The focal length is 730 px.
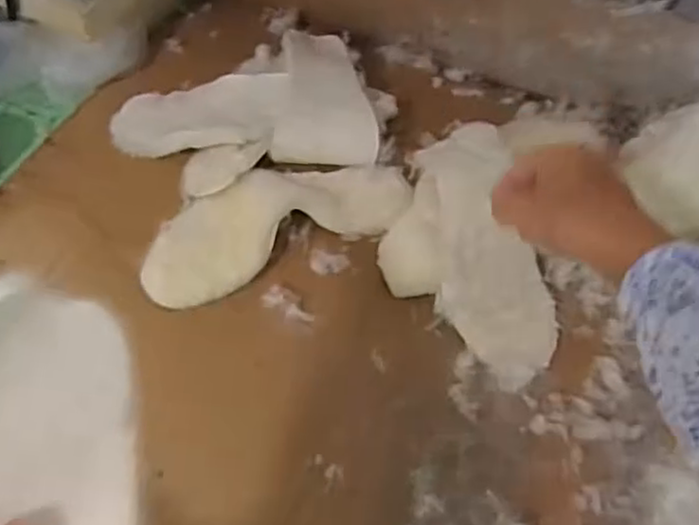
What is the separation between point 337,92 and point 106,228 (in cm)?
24.5

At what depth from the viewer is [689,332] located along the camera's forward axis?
1.096 ft

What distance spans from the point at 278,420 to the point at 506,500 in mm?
172

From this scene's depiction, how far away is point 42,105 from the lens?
0.720 metres

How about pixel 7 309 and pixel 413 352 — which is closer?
pixel 7 309

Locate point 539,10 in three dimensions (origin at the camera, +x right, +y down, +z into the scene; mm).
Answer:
(169, -225, 652)

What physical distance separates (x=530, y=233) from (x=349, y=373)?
0.665ft

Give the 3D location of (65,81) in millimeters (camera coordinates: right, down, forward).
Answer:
(-285, -181, 705)

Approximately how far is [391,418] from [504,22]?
1.230 ft

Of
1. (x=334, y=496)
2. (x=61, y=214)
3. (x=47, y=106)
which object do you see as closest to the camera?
(x=334, y=496)

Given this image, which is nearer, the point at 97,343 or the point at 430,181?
the point at 97,343

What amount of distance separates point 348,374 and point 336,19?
1.362 feet

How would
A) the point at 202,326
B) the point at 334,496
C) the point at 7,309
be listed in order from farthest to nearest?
the point at 202,326 → the point at 334,496 → the point at 7,309

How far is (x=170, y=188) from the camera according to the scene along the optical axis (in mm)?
666

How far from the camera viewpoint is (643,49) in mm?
629

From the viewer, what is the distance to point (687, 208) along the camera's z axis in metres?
0.604

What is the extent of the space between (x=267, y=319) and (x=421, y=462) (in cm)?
16.3

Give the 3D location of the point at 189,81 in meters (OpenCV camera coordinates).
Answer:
(-0.170, -0.194, 0.757)

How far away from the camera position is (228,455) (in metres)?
0.529

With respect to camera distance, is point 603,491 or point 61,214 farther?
point 61,214

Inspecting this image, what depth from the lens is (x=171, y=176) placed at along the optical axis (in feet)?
2.199

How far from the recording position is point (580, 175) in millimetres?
441

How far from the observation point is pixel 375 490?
0.528 metres
